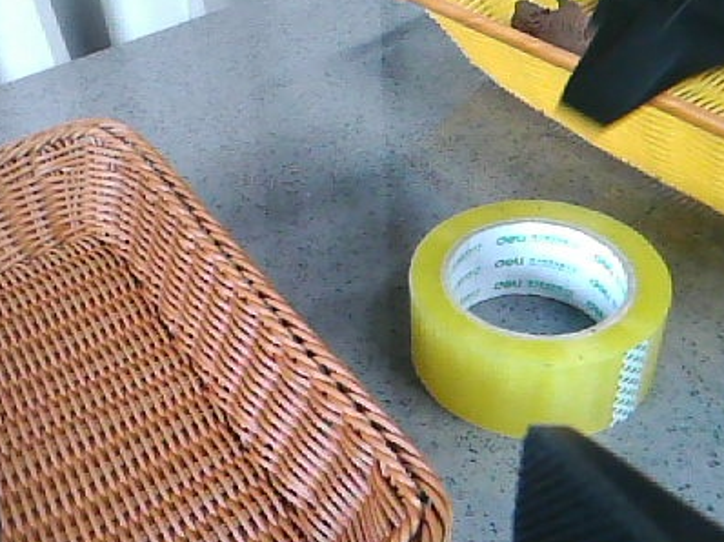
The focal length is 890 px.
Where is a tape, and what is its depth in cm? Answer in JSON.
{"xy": [510, 381], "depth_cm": 37.4}
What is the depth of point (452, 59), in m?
0.639
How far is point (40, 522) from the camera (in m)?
0.374
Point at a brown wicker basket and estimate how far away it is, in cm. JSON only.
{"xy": [215, 508], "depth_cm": 36.8}
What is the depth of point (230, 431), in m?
0.399
